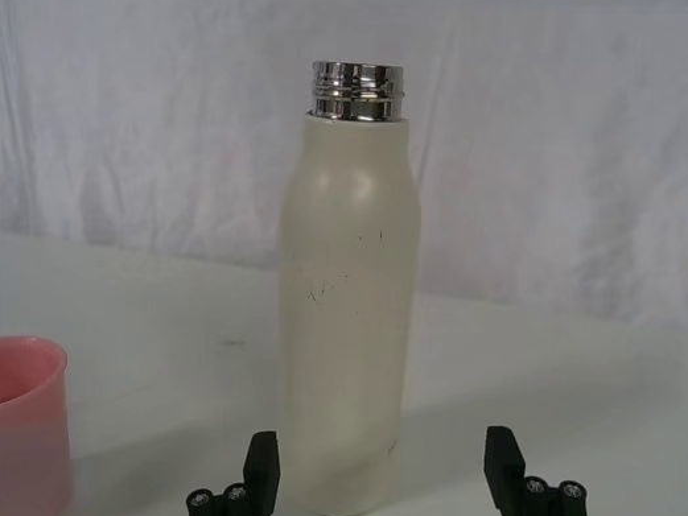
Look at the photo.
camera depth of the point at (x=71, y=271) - 22.6 in
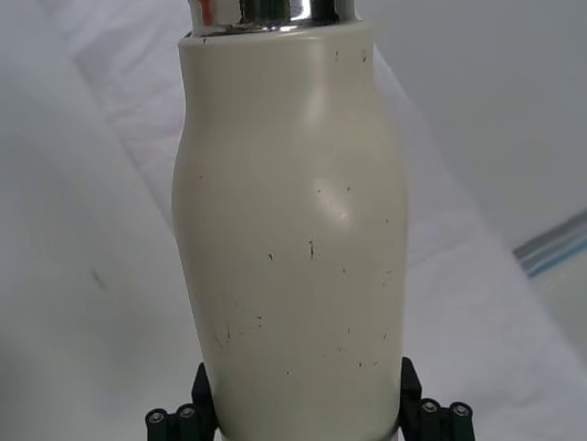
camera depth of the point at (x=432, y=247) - 19.6 in
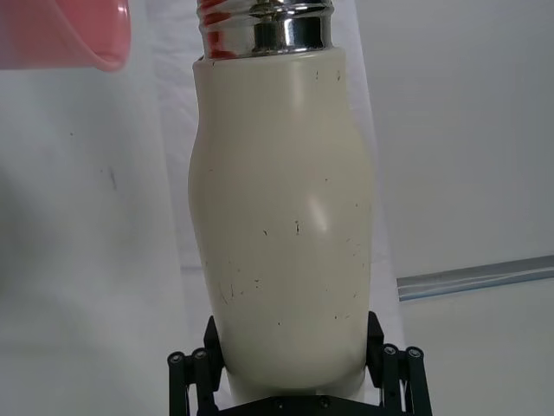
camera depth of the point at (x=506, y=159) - 27.0 in
